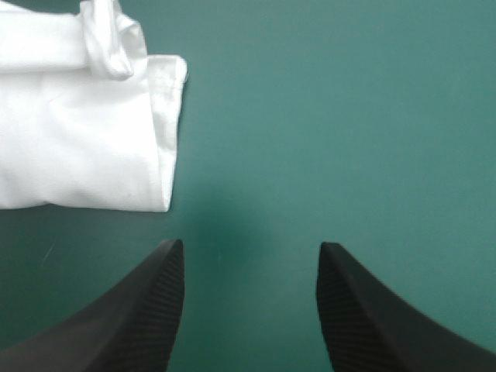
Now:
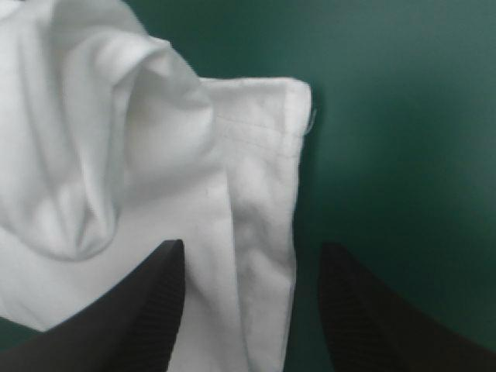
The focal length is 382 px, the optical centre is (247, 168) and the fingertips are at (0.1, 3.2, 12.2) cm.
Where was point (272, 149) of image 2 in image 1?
[168, 87]
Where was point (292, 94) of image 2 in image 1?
[178, 62]
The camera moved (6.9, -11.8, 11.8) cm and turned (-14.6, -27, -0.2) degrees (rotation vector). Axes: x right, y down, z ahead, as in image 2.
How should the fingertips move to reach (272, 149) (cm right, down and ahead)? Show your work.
In image 1: (168, 87)
Lens distortion: small
Corrected for the turn = (168, 87) rotated by (14.6, 27, 0.2) degrees = (354, -27)
Disparity in y = -27 − 149 = -176 px
Pixels from centre = -27 − 168 = -195 px
Depth = (focal length × move down − pixels from centre × move ahead) ÷ disparity = (382 × (-11.8) − (-195) × 11.8) ÷ (-176) = (-4507.6 − (-2301)) ÷ (-176) = -2206.6 ÷ (-176) = 12.5 cm
Right of the camera = (x − centre x) × depth ÷ focal length = (272 − 247) × 12.5 ÷ 382 = 0.8 cm
Down from the camera = (y − centre y) × depth ÷ focal length = (149 − 168) × 12.5 ÷ 382 = -0.6 cm
From the fingertips = (right, down, depth) − fingertips = (0.8, -0.6, 12.5) − (0.1, 3.2, 12.2) = (0.7, -3.8, 0.3) cm
Would the fingertips close on that exact spot? no
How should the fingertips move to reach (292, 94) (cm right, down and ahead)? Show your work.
In image 1: (178, 62)
Lens distortion: small
Corrected for the turn = (178, 62) rotated by (14.6, 27, 0.2) degrees = (366, -60)
Disparity in y = -60 − 94 = -154 px
Pixels from centre = -60 − 168 = -228 px
Depth = (focal length × move down − pixels from centre × move ahead) ÷ disparity = (382 × (-11.8) − (-228) × 11.8) ÷ (-154) = (-4507.6 − (-2690.4)) ÷ (-154) = -1817.2 ÷ (-154) = 11.8 cm
Right of the camera = (x − centre x) × depth ÷ focal length = (292 − 247) × 11.8 ÷ 382 = 1.4 cm
Down from the camera = (y − centre y) × depth ÷ focal length = (94 − 168) × 11.8 ÷ 382 = -2.3 cm
From the fingertips = (right, down, depth) − fingertips = (1.4, -2.3, 11.8) − (0.1, 3.2, 12.2) = (1.3, -5.5, -0.4) cm
Would the fingertips close on that exact spot? no
